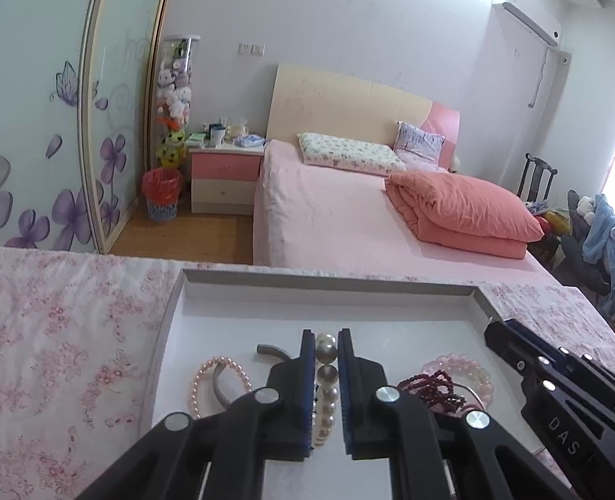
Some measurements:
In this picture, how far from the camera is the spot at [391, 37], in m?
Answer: 1.662
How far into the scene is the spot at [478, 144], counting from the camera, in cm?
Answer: 222.6
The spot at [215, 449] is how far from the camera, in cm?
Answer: 5.1
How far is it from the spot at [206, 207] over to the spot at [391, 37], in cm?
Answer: 178.8
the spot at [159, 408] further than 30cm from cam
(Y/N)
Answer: N
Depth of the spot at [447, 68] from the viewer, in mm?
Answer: 1814
